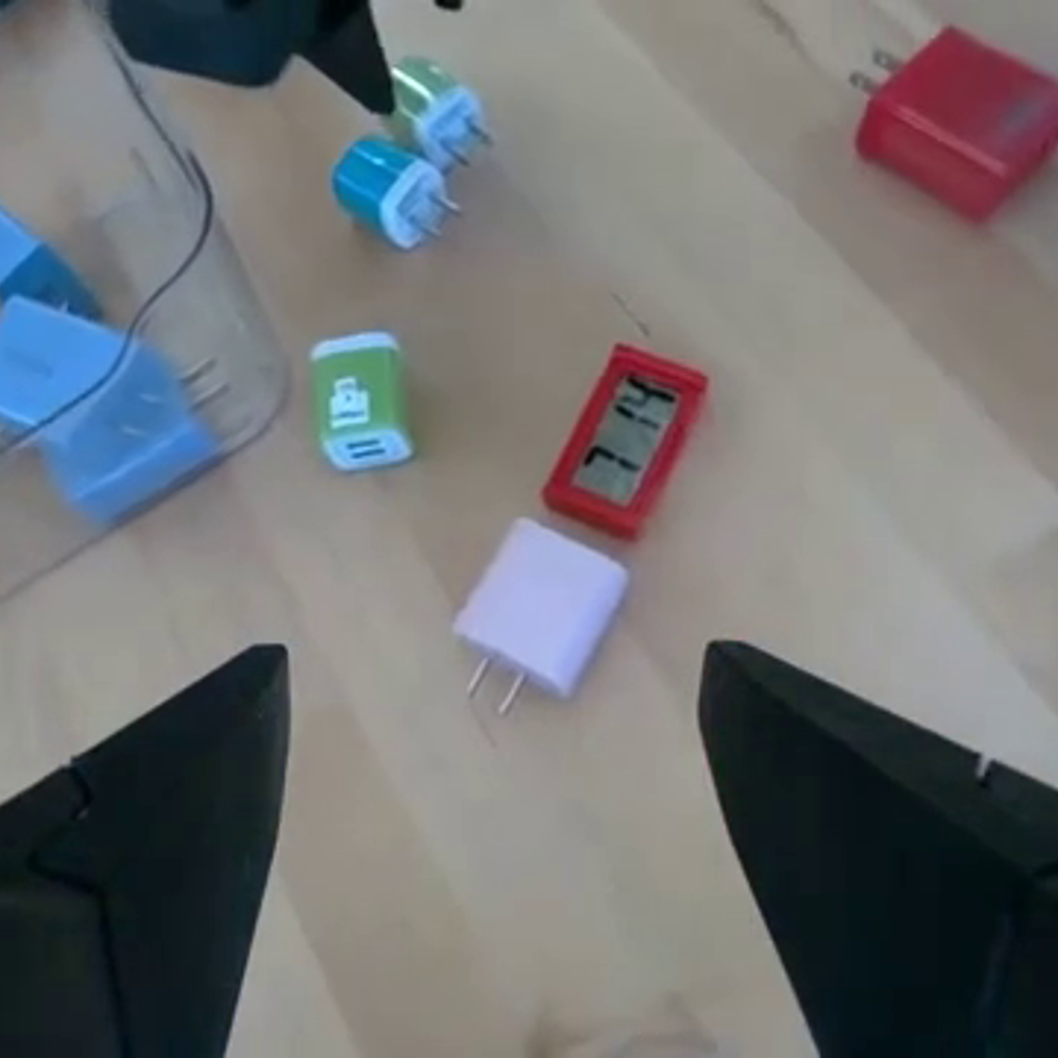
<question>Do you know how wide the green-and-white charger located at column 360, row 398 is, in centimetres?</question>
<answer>Best guess: 3.1cm.</answer>
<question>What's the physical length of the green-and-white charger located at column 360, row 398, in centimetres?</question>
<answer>Probably 4.8cm.</answer>
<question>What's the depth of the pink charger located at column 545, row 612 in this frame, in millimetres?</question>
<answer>The depth is 301mm.</answer>
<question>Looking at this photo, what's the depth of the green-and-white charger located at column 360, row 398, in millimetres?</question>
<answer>About 334mm from the camera.</answer>
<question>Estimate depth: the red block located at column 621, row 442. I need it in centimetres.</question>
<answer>Approximately 32.9cm.</answer>
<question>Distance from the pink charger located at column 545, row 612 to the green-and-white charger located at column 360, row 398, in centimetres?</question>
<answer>About 9.9cm, straight-line.</answer>
